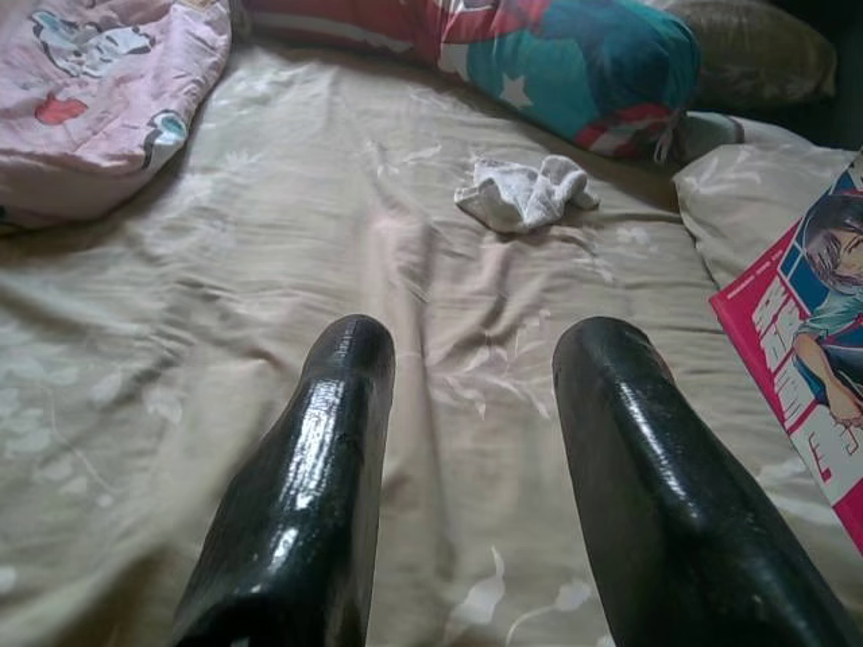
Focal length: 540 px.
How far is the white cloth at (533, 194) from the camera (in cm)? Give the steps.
Real span ≈ 18.3 cm
Opposite edges: (454, 199), (588, 191)
Span in pixels = √((588 − 454)² + (199 − 191)²) = 134 px
Distance = focal length × real span ÷ span in pixels = 540 × 18.3 ÷ 134 = 73.7 cm
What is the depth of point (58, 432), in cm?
37.4
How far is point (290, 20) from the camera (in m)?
0.952
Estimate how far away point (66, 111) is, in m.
0.678
